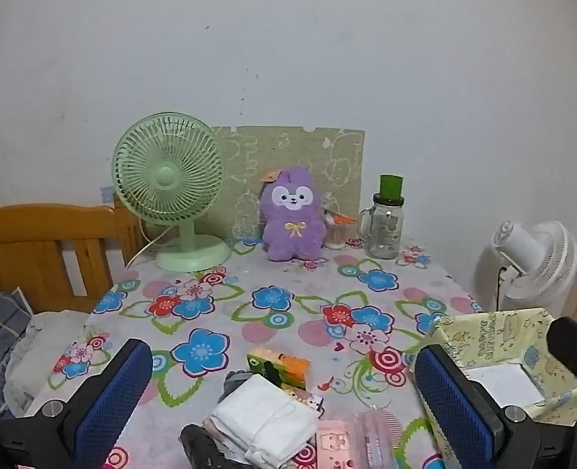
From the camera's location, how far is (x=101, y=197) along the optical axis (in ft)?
2.466

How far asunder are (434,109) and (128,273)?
2.817 feet

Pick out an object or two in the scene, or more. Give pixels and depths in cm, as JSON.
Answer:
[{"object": "purple plush toy", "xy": [293, 214], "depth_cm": 69.2}, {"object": "black cloth", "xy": [222, 463], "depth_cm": 21.2}, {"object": "patterned board", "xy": [294, 160], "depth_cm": 77.1}, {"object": "green desk fan", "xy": [171, 185], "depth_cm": 53.3}, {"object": "folded white cloth", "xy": [266, 422], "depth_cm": 25.0}, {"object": "green lid", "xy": [391, 187], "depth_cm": 67.2}]

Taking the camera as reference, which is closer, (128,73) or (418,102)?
(128,73)

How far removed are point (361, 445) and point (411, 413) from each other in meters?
0.084

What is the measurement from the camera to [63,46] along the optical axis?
589 millimetres

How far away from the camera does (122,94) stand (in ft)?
2.195

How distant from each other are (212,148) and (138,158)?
0.452 feet

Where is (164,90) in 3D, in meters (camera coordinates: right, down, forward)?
(-0.302, -0.358, 0.680)

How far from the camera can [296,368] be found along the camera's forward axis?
32.0cm

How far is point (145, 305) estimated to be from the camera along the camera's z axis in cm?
51.2

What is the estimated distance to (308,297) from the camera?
55.8cm

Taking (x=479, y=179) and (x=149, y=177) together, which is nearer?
(x=149, y=177)

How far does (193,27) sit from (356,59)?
40.7 cm

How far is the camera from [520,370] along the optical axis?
0.338 metres

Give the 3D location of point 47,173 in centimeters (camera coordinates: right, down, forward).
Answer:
(-69.3, -18.7, 70.7)

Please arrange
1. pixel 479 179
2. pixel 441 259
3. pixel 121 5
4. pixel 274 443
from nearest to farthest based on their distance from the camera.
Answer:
pixel 274 443, pixel 121 5, pixel 479 179, pixel 441 259

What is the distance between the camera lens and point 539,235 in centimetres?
73.4
